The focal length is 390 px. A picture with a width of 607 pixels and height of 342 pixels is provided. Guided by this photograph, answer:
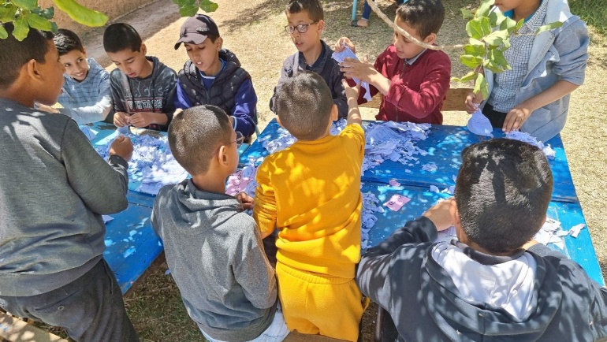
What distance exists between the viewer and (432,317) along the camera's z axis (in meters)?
1.33

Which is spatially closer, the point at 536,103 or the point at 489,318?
the point at 489,318

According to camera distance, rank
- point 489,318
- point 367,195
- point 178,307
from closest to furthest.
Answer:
1. point 489,318
2. point 367,195
3. point 178,307

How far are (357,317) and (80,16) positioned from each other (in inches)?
65.3

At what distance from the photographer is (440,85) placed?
9.07 feet

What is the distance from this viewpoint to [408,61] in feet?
9.77

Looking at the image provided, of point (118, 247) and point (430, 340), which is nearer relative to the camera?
point (430, 340)

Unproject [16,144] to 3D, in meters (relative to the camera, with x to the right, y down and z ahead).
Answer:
(-1.22, -0.11, 1.67)

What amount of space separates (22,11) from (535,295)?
1926 millimetres

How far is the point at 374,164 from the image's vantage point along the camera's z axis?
103 inches

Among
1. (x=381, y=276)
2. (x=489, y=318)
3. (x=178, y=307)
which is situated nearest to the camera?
(x=489, y=318)

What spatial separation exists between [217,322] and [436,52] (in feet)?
7.65

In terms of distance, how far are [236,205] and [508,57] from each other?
220 cm

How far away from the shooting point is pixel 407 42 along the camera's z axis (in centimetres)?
280

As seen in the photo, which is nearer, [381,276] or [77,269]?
[381,276]

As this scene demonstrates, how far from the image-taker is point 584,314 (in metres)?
1.31

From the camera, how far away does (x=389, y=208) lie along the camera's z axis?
2271 mm

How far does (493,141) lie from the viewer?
1.58 metres

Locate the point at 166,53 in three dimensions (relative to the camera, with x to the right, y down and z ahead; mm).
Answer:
(-2768, -2369, 7918)

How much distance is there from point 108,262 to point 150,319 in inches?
40.0

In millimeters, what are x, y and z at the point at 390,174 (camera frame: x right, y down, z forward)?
(563, 23, 2527)

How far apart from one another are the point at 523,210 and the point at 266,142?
1.98 metres

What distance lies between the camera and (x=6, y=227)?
1.76 metres
